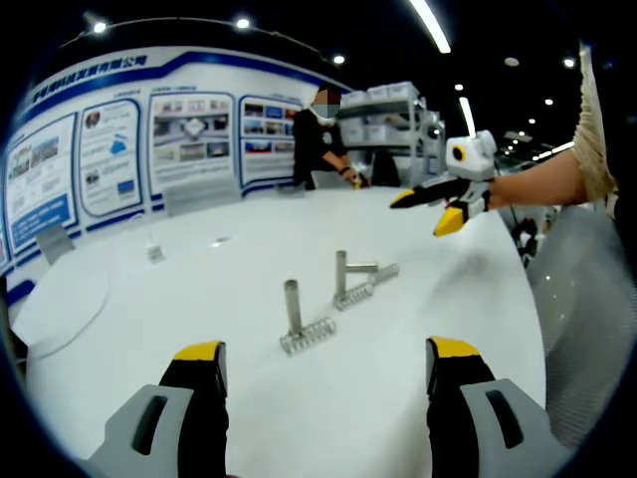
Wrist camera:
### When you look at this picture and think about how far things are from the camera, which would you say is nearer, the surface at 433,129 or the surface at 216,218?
The surface at 216,218

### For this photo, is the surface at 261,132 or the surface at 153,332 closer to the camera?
The surface at 153,332

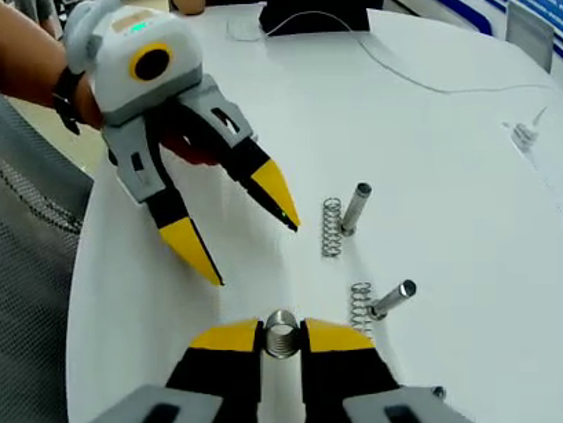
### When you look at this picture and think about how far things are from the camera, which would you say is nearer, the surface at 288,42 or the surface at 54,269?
The surface at 54,269

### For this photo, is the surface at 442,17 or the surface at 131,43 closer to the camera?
The surface at 131,43

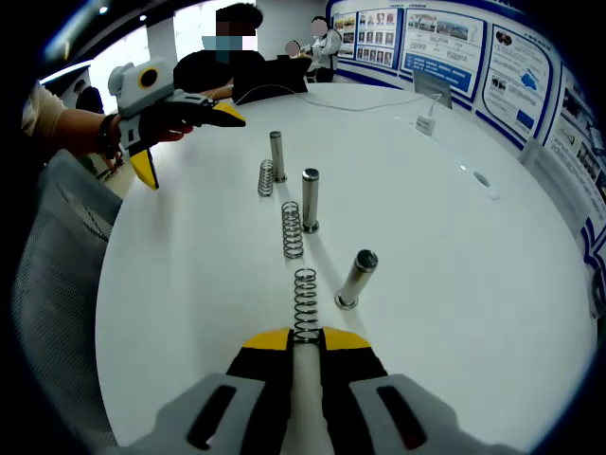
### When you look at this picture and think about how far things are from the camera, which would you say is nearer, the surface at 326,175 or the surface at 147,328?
The surface at 147,328

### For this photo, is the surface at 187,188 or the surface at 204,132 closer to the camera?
The surface at 187,188

